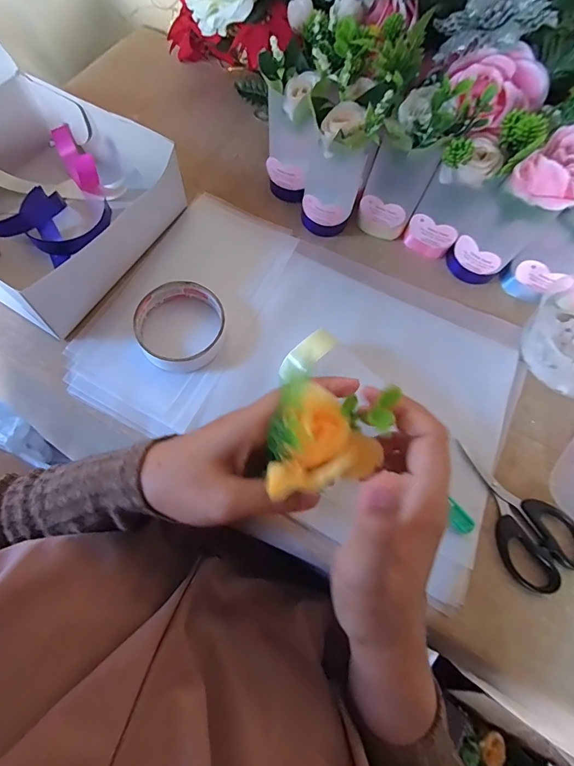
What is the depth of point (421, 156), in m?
0.347
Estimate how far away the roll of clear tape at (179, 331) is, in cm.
37.3
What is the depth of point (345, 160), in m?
0.353
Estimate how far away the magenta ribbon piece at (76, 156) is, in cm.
44.1
